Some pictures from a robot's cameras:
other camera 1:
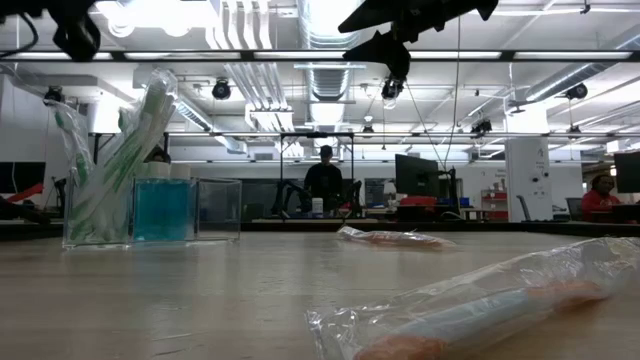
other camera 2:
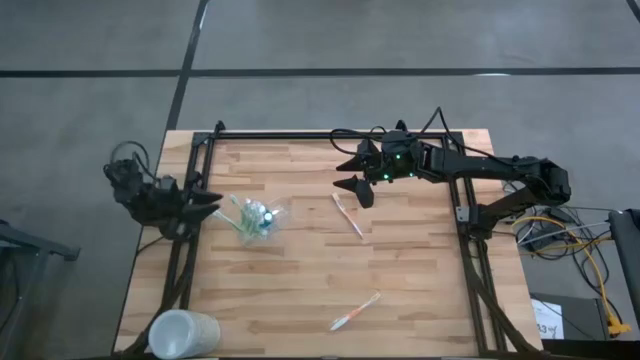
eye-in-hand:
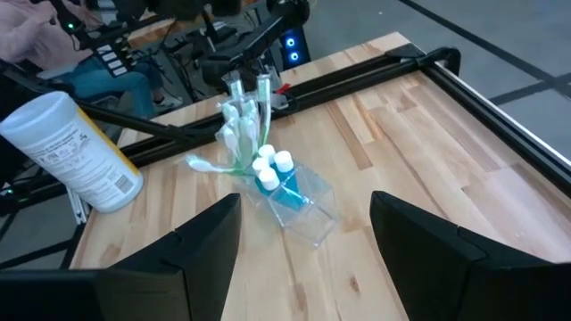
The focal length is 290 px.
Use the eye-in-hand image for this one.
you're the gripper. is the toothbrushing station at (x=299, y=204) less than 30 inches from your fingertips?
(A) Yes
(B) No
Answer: (A)
